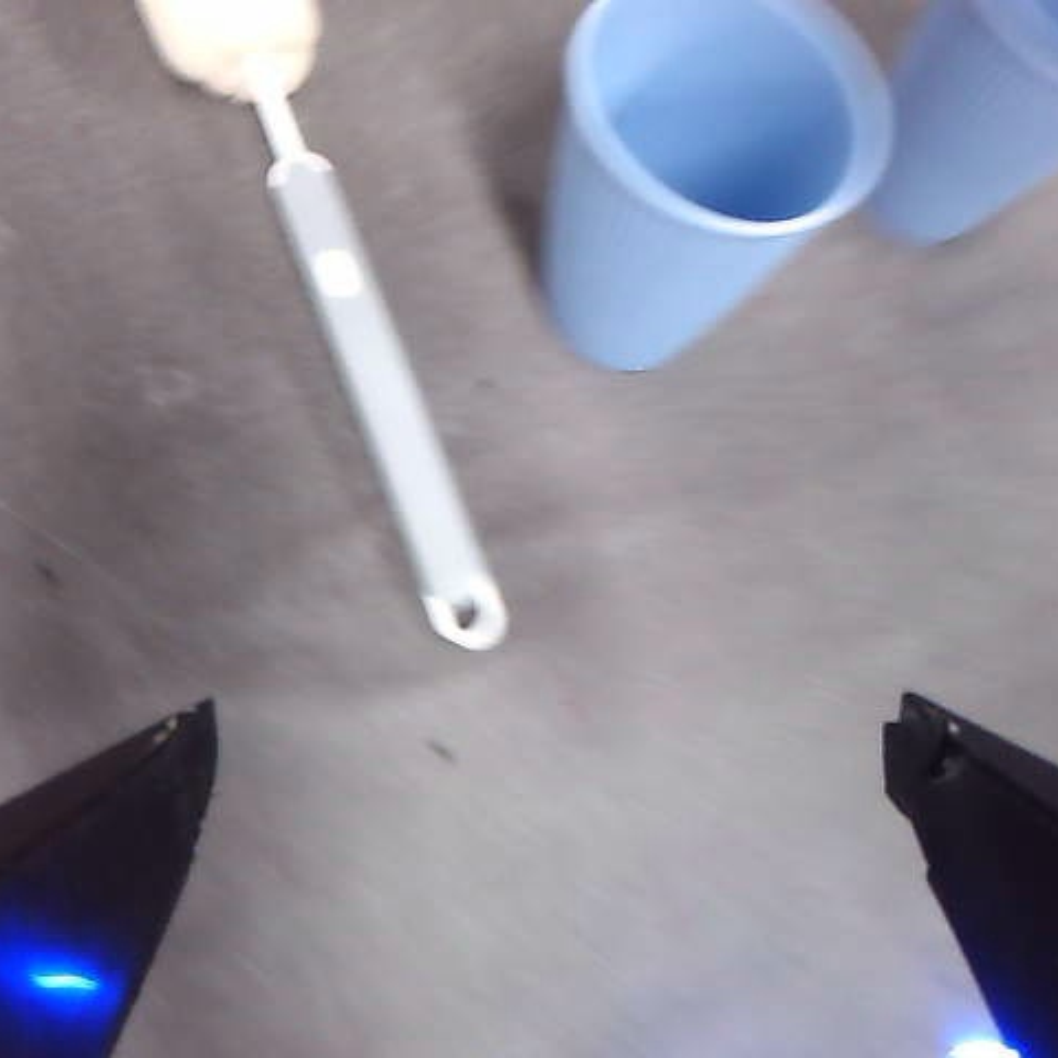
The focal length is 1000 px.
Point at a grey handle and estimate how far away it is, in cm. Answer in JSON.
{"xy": [463, 605], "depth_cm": 30.9}
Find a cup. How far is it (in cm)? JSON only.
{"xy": [724, 122], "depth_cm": 31.0}
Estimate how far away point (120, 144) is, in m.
0.335
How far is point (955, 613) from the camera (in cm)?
34.4
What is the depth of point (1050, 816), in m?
0.080
